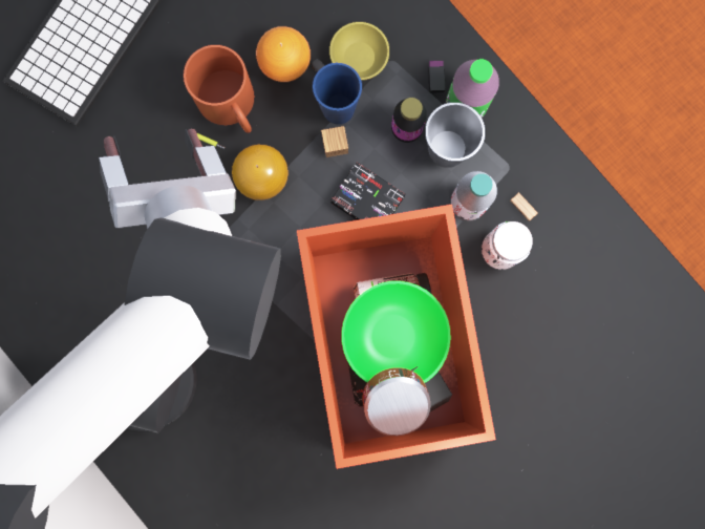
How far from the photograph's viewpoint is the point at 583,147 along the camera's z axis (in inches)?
83.91

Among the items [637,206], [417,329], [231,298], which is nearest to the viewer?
[231,298]

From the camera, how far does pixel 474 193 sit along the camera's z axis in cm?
125.0

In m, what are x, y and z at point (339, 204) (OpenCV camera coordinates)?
(-0.019, -0.090, 1.368)

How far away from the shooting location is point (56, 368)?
0.804 meters

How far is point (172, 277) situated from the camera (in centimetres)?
82.8

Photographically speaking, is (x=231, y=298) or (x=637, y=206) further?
(x=637, y=206)

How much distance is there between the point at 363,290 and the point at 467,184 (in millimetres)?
209

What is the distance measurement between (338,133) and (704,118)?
3.788ft

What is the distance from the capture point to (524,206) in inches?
54.52

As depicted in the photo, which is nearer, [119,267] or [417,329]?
[417,329]

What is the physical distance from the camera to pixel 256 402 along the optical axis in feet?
4.471

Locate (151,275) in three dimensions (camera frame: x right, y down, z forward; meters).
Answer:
(-0.179, 0.010, 0.828)

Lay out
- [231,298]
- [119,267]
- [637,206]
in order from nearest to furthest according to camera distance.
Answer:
[231,298] → [119,267] → [637,206]

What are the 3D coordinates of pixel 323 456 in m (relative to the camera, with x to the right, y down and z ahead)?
(-0.042, 0.281, 1.354)

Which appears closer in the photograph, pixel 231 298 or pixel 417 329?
pixel 231 298

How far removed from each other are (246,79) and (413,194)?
0.303m

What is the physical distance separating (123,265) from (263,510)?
1.370 ft

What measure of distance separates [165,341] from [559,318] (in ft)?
2.412

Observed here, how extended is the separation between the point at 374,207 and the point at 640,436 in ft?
1.715

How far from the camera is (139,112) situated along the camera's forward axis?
140.9 centimetres

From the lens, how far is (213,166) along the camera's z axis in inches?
39.70

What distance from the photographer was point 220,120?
4.524 feet
